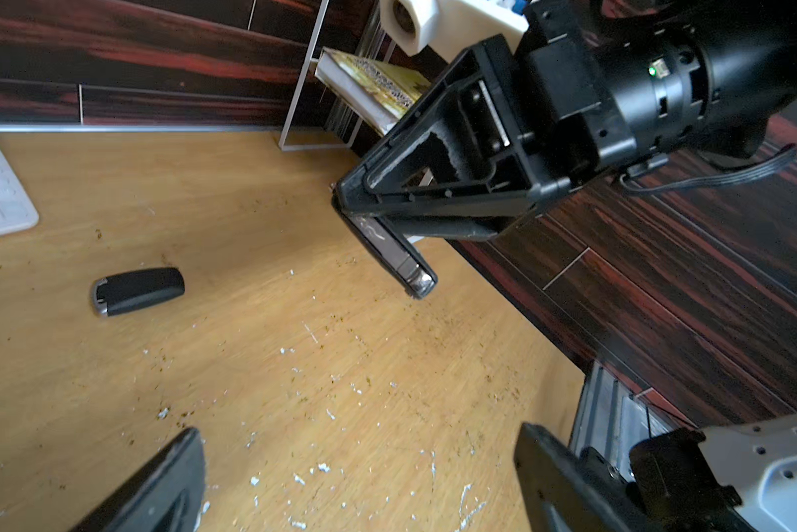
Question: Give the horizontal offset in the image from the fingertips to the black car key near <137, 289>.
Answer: Left 21.1 centimeters

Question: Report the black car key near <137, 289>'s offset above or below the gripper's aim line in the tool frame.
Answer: Down 8.7 centimeters

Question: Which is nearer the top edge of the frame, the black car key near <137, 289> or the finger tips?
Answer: The black car key near <137, 289>

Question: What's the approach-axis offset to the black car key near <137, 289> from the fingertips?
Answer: Around 21.0 centimeters

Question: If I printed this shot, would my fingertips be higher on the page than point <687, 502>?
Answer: Yes

